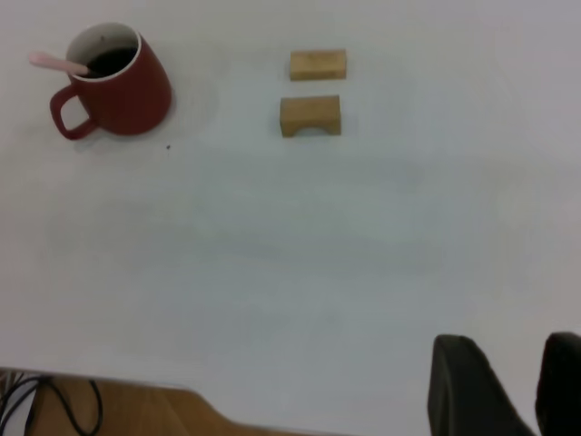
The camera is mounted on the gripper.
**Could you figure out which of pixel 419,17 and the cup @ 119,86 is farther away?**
pixel 419,17

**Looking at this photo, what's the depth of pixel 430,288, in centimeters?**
48.4 cm from the camera.

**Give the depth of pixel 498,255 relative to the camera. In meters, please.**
Looks like 0.490 m.

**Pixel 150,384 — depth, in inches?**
Close to 18.7 in.

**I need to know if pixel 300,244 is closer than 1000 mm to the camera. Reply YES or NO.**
YES

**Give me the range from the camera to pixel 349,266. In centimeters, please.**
That's 50.0 cm.

